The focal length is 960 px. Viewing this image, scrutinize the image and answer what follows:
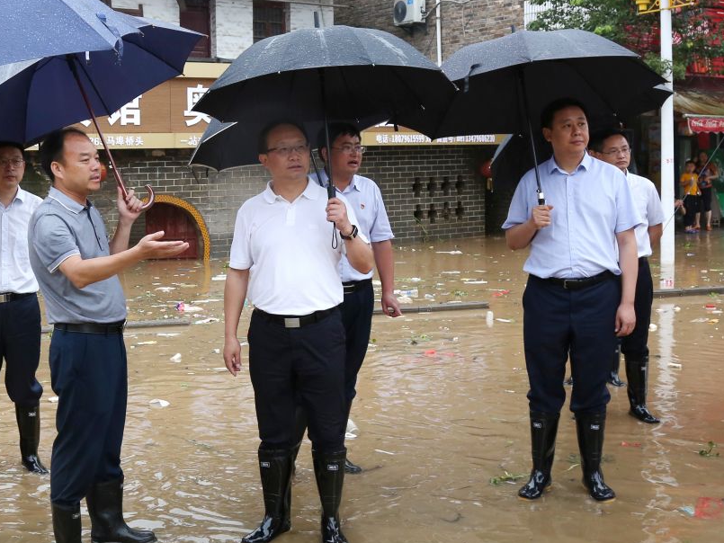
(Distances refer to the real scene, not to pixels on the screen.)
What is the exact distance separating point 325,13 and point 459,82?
16.0 metres

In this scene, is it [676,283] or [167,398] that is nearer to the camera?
[167,398]

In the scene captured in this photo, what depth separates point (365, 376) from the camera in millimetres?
7978

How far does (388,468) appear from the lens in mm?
5584

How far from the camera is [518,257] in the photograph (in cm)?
1720

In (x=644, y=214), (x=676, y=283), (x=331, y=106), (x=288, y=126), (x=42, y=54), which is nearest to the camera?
(x=42, y=54)

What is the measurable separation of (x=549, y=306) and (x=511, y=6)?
1754 cm

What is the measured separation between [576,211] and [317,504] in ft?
6.66

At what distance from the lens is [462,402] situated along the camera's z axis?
7034 mm

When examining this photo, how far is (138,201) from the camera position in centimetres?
415

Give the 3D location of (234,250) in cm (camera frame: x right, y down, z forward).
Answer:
(-60, -10, 449)

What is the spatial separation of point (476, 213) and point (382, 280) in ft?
55.0

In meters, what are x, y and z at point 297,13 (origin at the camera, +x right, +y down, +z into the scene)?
(-1.34, -5.34, 19.86)

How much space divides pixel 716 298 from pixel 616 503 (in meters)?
7.87

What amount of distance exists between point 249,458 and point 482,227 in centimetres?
1710

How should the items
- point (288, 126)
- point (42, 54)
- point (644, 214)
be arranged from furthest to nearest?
1. point (644, 214)
2. point (288, 126)
3. point (42, 54)

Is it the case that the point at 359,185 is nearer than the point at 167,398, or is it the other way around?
the point at 359,185

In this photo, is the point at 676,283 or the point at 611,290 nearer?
the point at 611,290

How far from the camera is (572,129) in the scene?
490cm

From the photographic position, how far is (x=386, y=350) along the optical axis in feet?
29.7

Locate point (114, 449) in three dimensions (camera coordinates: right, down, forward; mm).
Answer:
(-1146, 823, 4414)

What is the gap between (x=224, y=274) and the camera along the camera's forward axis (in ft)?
50.3

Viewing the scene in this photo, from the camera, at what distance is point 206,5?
19.0 m
